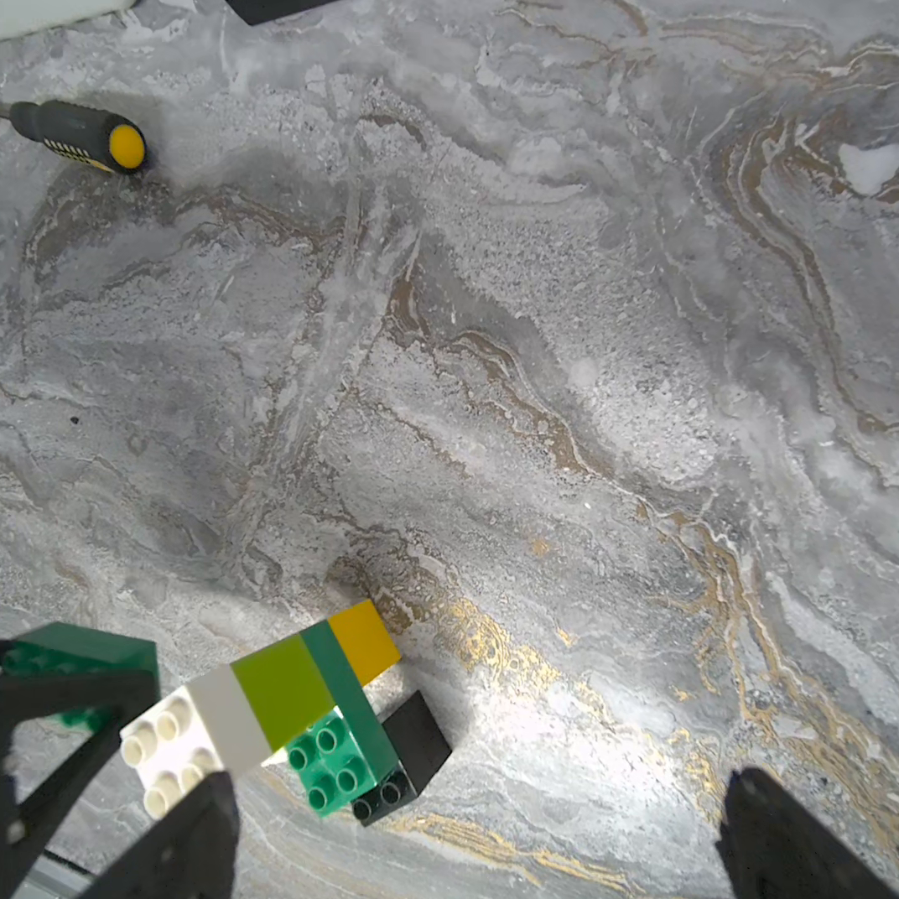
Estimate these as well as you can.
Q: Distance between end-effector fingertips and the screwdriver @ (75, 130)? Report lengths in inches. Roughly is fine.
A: 14 in
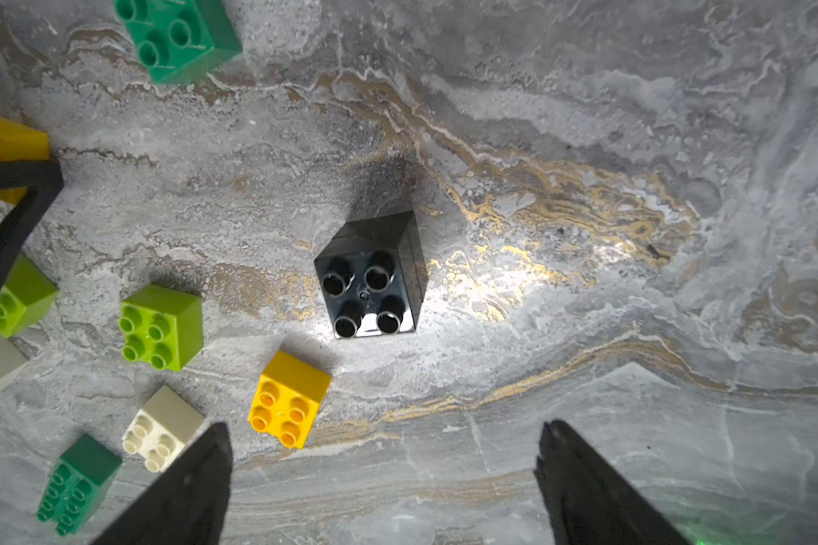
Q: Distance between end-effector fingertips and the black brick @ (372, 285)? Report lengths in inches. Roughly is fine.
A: 2 in
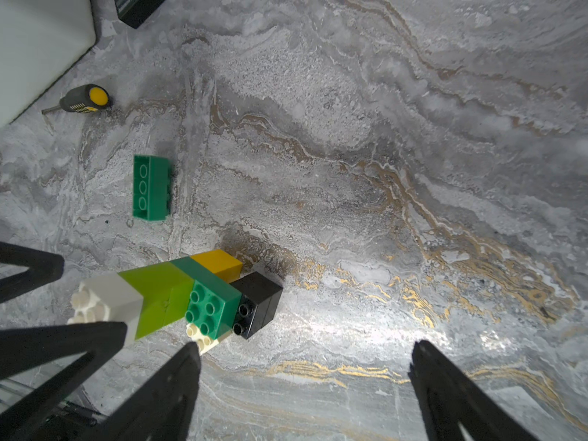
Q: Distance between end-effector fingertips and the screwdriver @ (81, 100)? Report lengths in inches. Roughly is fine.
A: 15 in
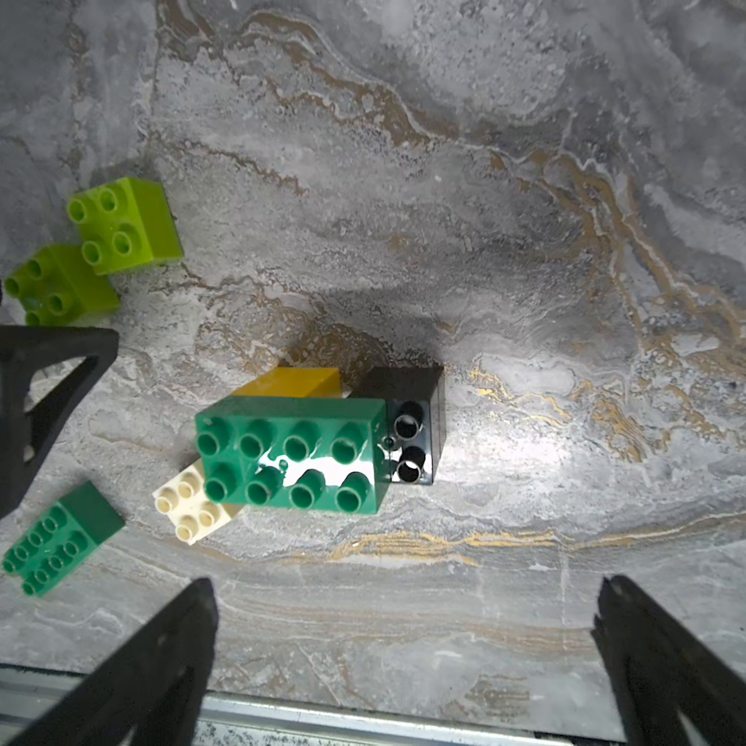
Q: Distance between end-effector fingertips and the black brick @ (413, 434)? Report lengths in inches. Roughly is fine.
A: 2 in
